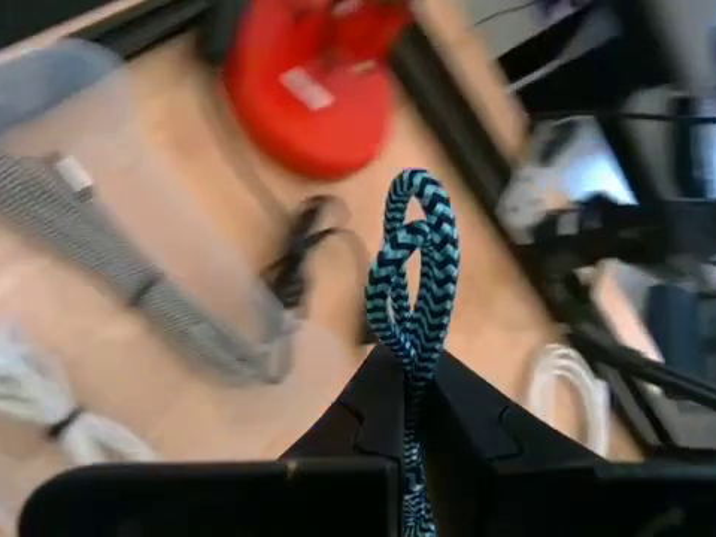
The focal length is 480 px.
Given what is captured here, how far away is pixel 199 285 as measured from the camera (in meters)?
0.273

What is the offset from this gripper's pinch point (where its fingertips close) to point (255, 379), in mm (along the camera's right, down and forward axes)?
(-71, 45, 175)

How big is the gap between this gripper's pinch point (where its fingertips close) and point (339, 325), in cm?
22.6

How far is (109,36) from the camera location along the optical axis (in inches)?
9.95

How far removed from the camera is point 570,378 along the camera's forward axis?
0.507 meters

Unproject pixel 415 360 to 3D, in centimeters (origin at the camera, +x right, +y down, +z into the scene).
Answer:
(1.1, 1.7, 9.1)

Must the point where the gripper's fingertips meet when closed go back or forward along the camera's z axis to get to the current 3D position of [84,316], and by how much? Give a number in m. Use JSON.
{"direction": "forward", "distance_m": 0.123}

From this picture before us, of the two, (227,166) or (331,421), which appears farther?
(227,166)

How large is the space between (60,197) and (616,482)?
262mm

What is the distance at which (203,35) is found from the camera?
0.979 feet

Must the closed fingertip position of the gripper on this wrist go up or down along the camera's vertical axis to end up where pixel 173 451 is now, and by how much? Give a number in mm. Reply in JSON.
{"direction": "down", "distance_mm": 74}

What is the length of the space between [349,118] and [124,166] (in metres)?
0.155

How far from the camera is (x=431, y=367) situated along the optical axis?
8.9 cm

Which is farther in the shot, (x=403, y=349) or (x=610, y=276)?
(x=610, y=276)

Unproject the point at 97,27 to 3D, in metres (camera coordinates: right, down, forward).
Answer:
(-0.135, -0.125, 0.251)

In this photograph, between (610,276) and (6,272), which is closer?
(6,272)

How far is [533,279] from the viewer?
50.3cm

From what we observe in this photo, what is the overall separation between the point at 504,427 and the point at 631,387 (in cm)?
60.8

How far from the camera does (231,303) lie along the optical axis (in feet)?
0.933

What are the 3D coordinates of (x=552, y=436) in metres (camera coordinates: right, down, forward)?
(0.026, 0.023, 0.064)

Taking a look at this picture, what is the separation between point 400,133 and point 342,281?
151 mm

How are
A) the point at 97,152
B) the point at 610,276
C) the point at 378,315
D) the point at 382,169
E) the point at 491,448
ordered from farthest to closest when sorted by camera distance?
the point at 610,276 > the point at 382,169 > the point at 97,152 > the point at 378,315 > the point at 491,448

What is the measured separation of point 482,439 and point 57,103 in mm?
259

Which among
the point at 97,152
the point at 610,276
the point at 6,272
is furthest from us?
the point at 610,276

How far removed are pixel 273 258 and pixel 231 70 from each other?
0.121 meters

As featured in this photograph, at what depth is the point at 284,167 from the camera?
326mm

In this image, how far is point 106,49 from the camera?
0.809ft
